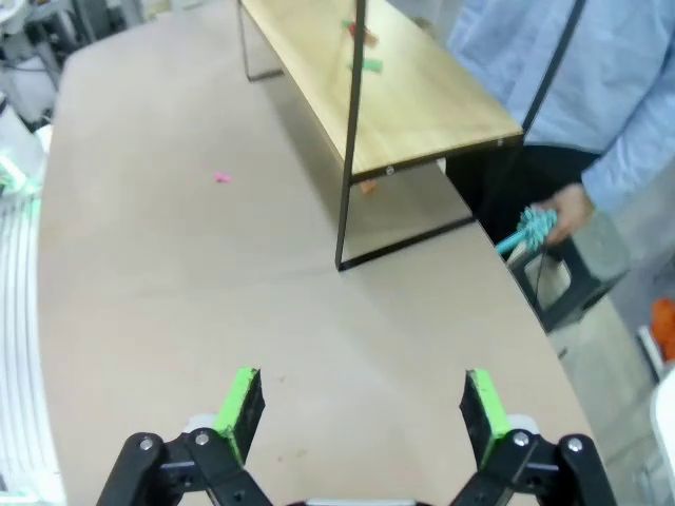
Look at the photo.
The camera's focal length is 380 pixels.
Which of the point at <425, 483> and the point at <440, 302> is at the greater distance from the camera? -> It would be the point at <440, 302>.
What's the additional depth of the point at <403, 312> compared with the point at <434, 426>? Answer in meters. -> Looks like 0.060 m.
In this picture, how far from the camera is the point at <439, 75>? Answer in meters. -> It's about 0.337 m away.
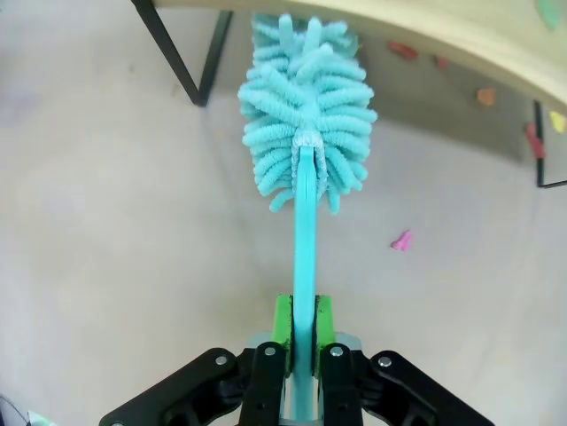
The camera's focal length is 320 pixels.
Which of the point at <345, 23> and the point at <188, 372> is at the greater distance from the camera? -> It would be the point at <345, 23>.
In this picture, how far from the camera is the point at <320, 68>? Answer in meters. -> It's about 0.127 m away.
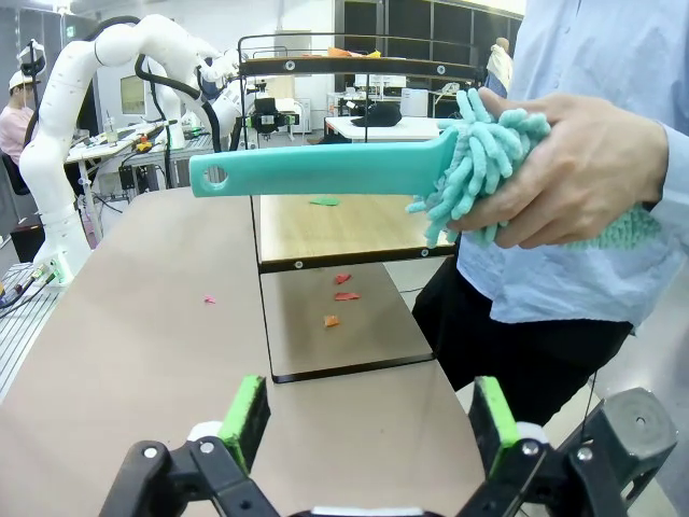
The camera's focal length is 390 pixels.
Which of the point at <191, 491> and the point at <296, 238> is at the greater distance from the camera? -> It would be the point at <296, 238>.
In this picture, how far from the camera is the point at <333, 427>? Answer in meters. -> It's about 0.372 m away.
